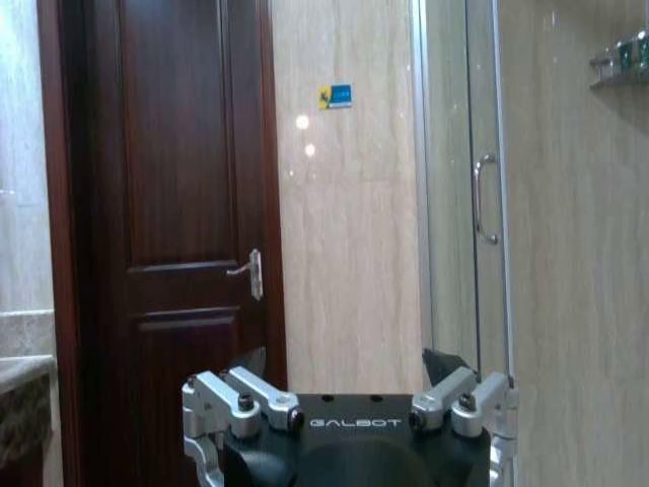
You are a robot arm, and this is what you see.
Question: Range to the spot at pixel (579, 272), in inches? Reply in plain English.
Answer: The distance between the lens and the spot at pixel (579, 272) is 51.1 inches.

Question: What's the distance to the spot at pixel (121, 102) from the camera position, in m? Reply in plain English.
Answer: The distance between the lens and the spot at pixel (121, 102) is 1.333 metres.

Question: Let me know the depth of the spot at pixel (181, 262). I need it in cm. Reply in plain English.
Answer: The distance between the lens and the spot at pixel (181, 262) is 134.0 centimetres.

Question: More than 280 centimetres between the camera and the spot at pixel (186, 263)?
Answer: no

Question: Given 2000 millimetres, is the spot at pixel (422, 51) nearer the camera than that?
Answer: yes

